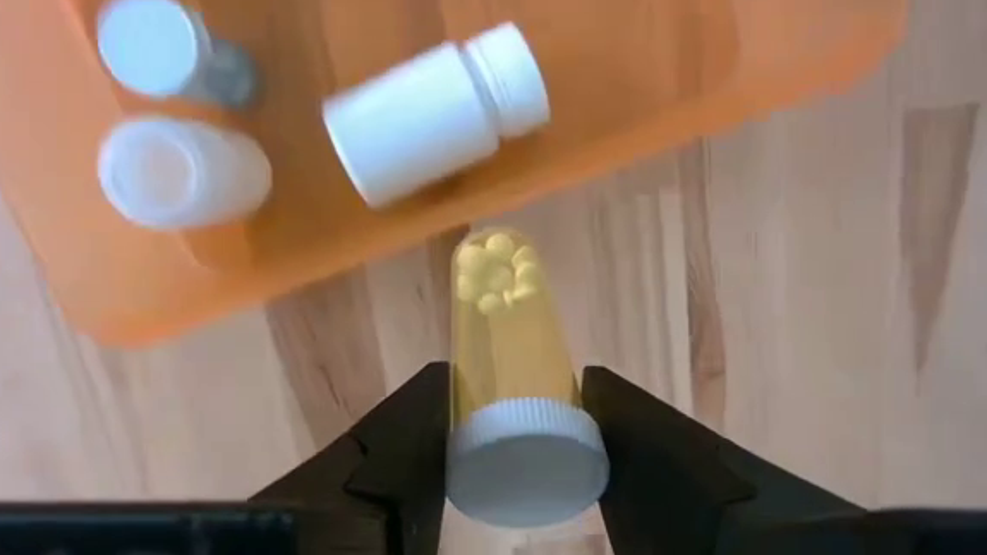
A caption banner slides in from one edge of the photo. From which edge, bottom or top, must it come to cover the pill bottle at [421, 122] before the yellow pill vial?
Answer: top
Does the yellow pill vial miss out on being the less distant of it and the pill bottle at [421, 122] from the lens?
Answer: no
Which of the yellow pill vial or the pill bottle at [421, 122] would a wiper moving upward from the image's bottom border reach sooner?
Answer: the yellow pill vial
